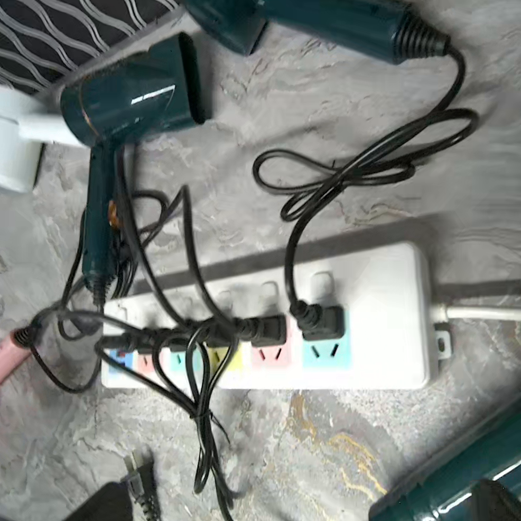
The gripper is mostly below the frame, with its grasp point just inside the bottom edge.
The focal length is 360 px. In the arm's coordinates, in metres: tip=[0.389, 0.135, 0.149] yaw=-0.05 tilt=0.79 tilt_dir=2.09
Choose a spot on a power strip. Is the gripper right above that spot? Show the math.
Power strip: at (384, 354)
Where the gripper would land: (423, 431)
Offset right in the image ≈ -0.013 m
Offset up in the image ≈ 0.042 m
Image right, in the arm's axes = (cos(yaw), sin(yaw)) = (cos(-0.05), sin(-0.05)) = (0.999, -0.050)
Image up, in the arm's axes = (-sin(yaw), cos(yaw)) = (0.050, 0.999)
Move = offset right × image right + offset up × image up = -0.013 × (0.999, -0.050) + 0.042 × (0.050, 0.999) = (-0.011, 0.043) m
Goal = tip + move = (0.389, 0.135) + (-0.011, 0.043) = (0.378, 0.178) m
Length of the move = √((-0.011)² + 0.043²) = 0.044 m
Lined up (within 0.02 m)? 0.044 ≥ 0.02, so no
